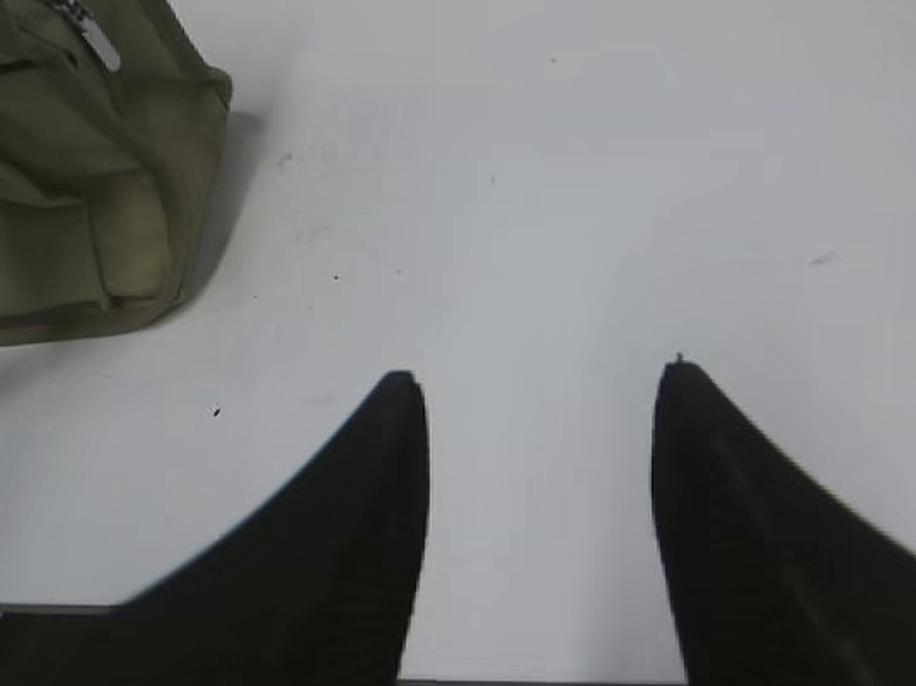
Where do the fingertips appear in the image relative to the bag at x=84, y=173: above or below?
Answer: The fingertips appear below the bag at x=84, y=173 in the image.
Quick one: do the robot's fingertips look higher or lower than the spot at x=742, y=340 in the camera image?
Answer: In the camera image, the robot's fingertips appear lower than the spot at x=742, y=340.
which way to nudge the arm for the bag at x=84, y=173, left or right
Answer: It's left for the bag at x=84, y=173.
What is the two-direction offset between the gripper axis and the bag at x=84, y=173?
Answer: Shift 19.2 centimetres left and 4.2 centimetres down.
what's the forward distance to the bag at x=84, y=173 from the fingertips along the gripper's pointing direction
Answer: I'd say 25.2 centimetres.
